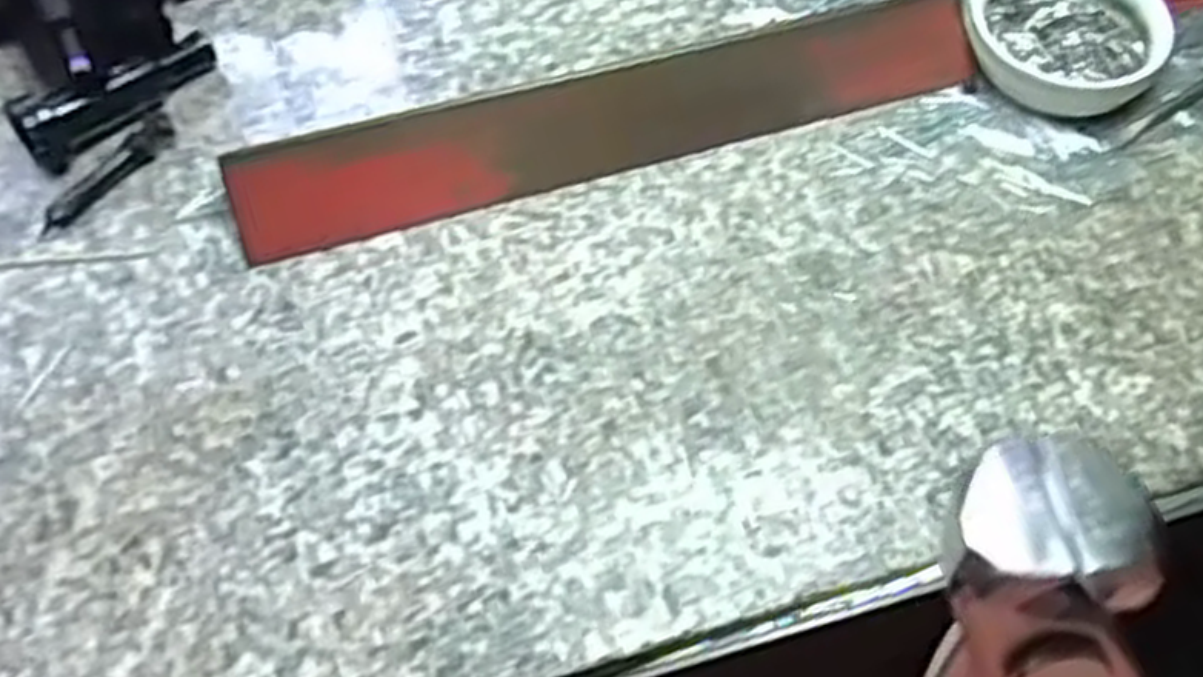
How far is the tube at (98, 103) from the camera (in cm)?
41.2
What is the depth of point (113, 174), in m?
0.39
